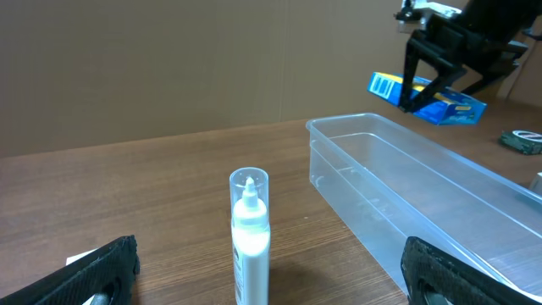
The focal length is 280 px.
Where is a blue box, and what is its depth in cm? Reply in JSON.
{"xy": [456, 109], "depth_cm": 30.3}
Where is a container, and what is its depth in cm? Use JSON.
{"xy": [403, 176], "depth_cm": 40.3}
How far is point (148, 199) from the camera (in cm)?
40.3
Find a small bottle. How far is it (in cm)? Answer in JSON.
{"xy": [257, 210], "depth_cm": 19.4}
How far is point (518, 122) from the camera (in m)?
0.694
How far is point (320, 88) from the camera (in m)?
0.670
